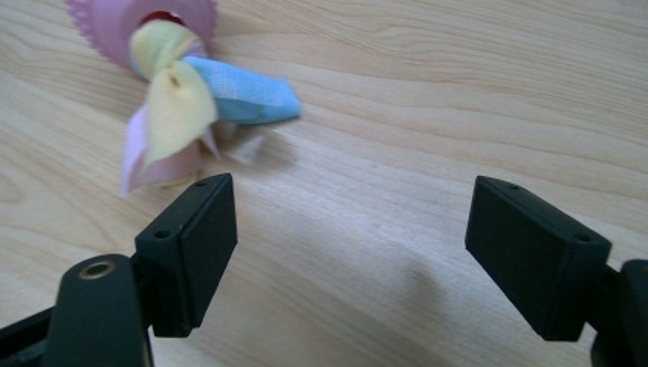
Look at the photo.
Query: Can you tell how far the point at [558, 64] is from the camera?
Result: Roughly 6.5 in.
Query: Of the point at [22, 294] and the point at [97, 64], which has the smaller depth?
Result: The point at [22, 294].
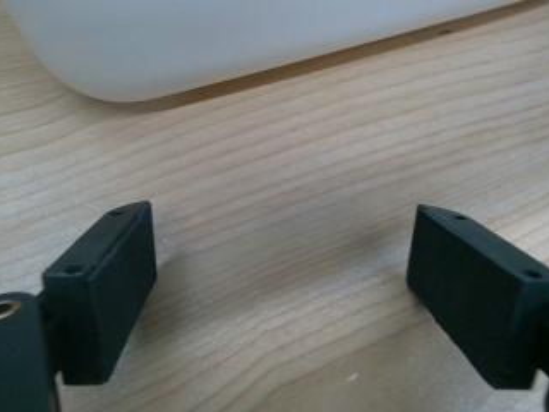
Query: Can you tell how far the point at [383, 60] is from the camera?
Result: Roughly 6.0 in.
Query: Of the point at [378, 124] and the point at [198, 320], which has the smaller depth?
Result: The point at [198, 320].
